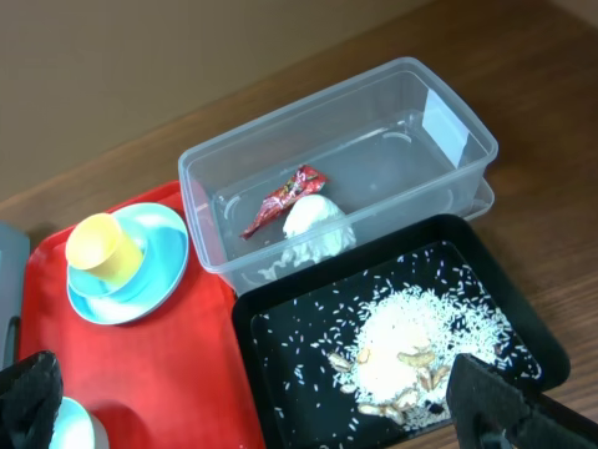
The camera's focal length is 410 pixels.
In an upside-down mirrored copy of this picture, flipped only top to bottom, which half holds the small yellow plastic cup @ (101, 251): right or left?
left
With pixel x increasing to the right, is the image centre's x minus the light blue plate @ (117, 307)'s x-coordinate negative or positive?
positive
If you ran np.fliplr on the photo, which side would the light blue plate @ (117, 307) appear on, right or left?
right
